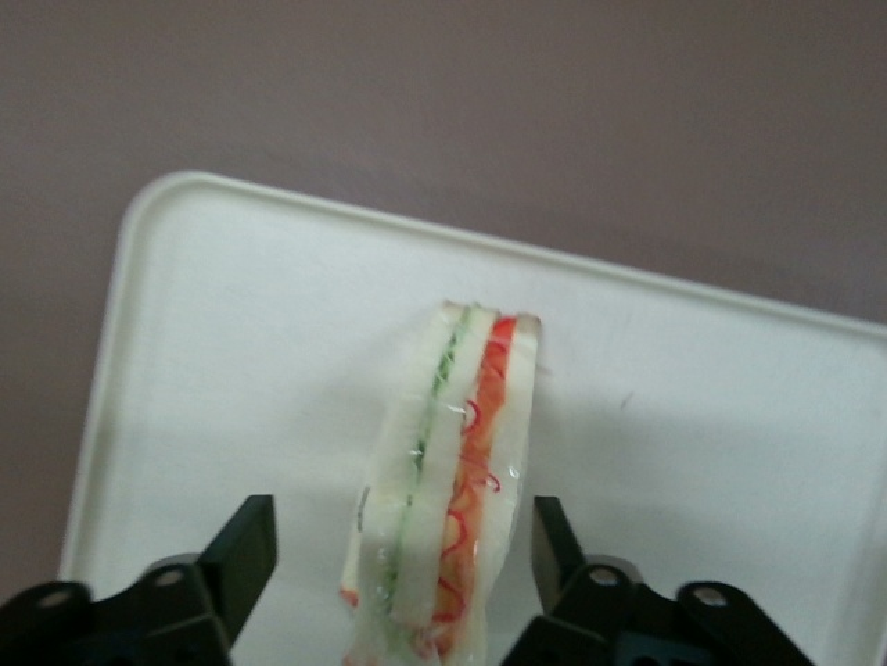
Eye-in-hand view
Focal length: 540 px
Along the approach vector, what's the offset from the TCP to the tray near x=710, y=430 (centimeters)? 8.4 cm.
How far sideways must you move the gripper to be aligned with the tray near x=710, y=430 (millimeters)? 134 mm right.
